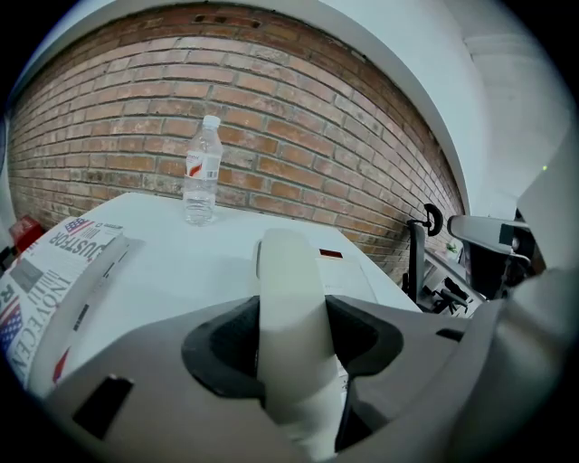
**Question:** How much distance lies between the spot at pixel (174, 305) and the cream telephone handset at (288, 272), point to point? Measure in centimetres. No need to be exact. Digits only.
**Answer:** 15

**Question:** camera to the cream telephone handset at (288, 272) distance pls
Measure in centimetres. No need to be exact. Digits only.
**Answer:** 9

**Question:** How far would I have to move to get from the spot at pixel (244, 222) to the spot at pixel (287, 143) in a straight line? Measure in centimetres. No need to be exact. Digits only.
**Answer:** 27

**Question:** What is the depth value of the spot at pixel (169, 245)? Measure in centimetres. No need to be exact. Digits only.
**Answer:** 19

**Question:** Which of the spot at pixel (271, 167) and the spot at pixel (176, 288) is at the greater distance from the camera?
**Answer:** spot at pixel (271, 167)

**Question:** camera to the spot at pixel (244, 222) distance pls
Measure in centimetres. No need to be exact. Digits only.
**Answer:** 37

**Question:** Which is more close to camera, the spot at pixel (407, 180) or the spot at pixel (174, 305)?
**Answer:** spot at pixel (174, 305)

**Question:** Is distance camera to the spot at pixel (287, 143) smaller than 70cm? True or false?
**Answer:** true

